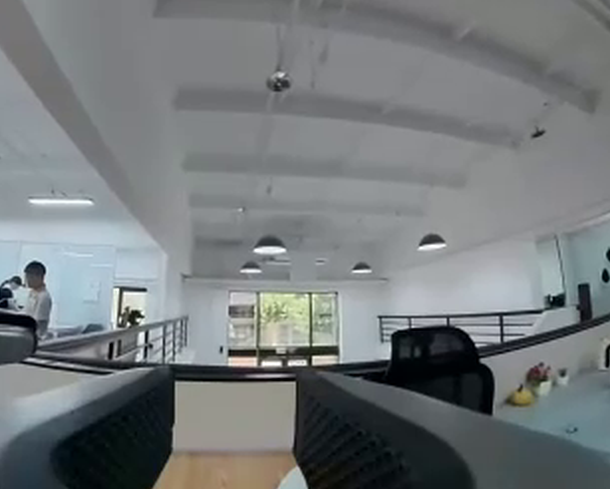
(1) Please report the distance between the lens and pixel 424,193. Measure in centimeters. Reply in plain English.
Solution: It's about 650 centimetres away.
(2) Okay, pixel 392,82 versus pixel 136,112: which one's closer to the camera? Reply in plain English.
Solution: The nearer one is pixel 136,112.
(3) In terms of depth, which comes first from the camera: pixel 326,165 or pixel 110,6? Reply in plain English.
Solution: Pixel 110,6, it seems.
